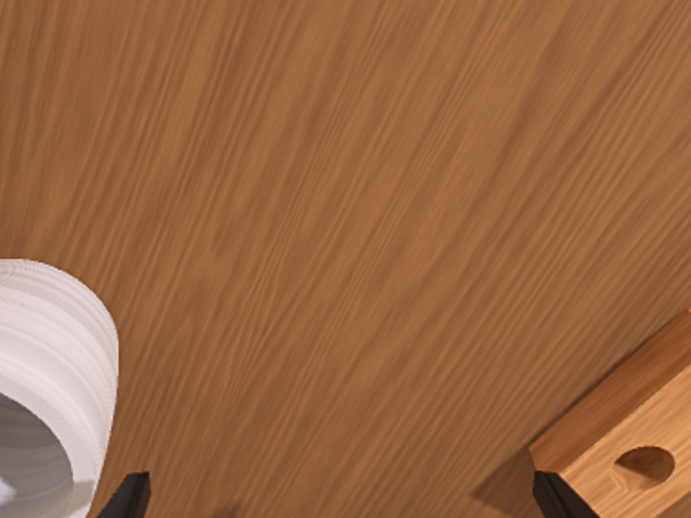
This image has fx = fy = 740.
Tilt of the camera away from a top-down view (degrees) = 30
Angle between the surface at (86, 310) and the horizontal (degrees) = 80
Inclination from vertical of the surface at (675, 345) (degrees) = 0
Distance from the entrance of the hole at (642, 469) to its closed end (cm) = 1.2
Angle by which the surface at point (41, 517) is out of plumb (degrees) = 1
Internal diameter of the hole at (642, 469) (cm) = 1.8
